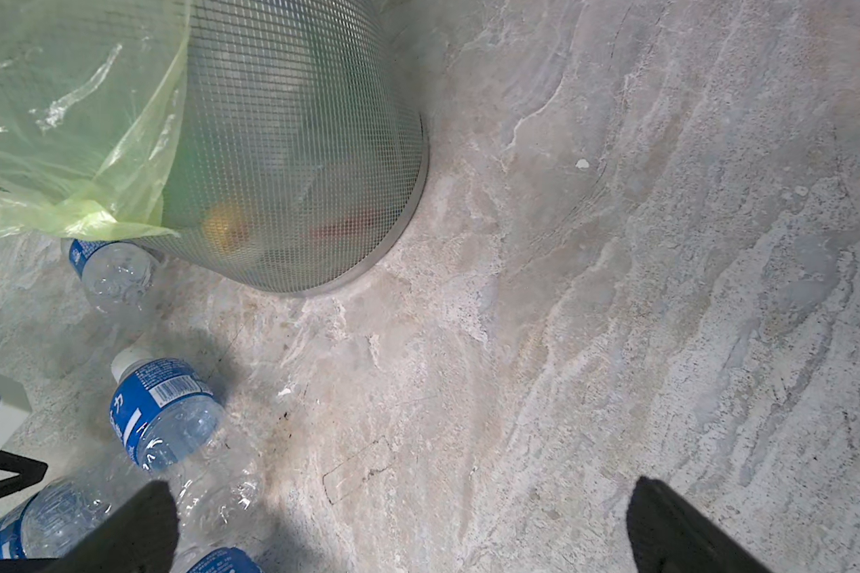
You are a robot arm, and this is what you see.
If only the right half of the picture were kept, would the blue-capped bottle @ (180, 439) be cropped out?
yes

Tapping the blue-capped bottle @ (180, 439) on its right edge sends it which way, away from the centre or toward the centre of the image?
away from the centre

